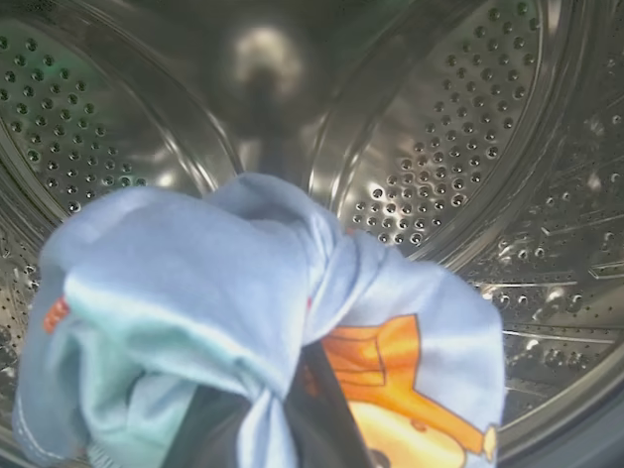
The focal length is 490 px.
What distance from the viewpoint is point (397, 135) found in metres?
0.400

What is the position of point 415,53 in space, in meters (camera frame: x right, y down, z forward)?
(0.077, -0.133, 0.378)

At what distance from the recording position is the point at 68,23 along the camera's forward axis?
1.164ft

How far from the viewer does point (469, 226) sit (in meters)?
0.418

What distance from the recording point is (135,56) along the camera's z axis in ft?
1.197

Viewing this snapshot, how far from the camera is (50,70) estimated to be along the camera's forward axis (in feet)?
1.202

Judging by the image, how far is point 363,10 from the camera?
362mm

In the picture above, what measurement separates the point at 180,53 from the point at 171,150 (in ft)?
0.241

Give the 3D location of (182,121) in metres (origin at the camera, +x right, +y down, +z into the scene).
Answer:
(-0.101, -0.087, 0.385)

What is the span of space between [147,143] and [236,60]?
9.6 cm

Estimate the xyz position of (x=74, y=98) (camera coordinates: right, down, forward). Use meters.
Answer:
(-0.183, -0.104, 0.376)

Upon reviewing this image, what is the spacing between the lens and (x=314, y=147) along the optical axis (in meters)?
0.394

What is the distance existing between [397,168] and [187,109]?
0.572 feet

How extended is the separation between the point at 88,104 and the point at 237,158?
0.398ft

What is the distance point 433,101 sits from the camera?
391 mm

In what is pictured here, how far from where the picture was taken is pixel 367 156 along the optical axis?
1.327 ft
